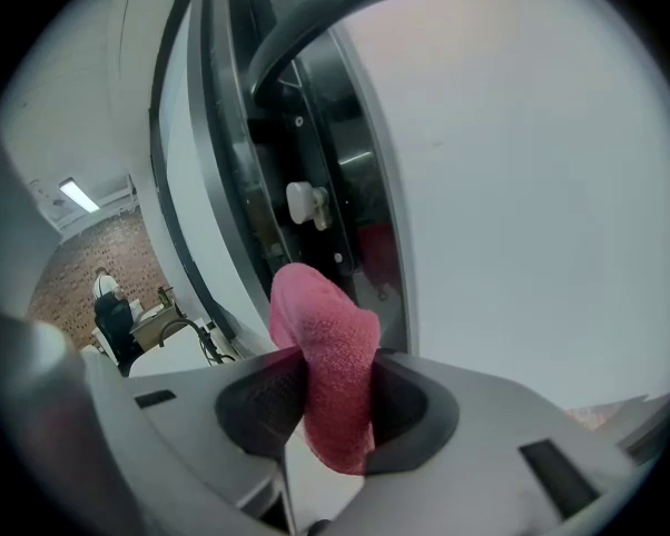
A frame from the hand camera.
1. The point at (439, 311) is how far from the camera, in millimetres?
Approximately 136 mm
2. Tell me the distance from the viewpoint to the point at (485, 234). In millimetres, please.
Approximately 90 mm
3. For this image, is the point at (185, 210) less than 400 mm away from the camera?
No
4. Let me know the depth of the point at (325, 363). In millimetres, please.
Approximately 84 mm
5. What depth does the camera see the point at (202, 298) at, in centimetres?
Approximately 129.5 cm
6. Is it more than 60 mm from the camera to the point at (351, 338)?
Yes
